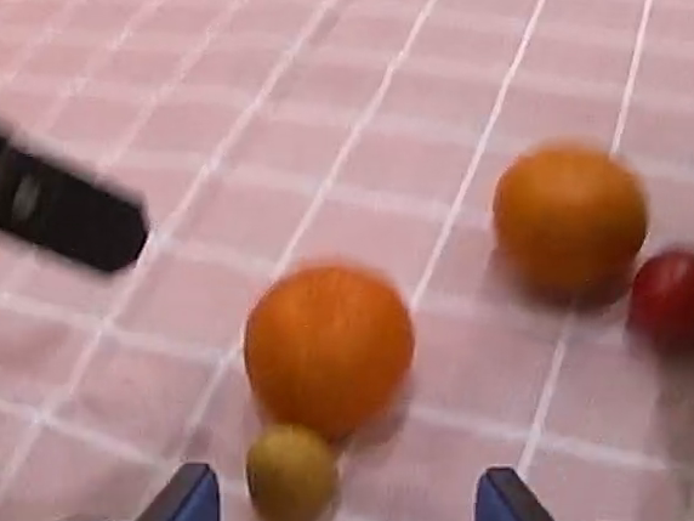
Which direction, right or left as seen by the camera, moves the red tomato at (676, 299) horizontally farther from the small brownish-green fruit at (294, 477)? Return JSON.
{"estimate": "right"}
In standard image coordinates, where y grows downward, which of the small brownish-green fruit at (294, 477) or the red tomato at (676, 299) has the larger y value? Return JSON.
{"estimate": "the small brownish-green fruit"}
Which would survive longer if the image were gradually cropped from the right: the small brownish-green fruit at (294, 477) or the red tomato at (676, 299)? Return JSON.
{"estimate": "the small brownish-green fruit"}
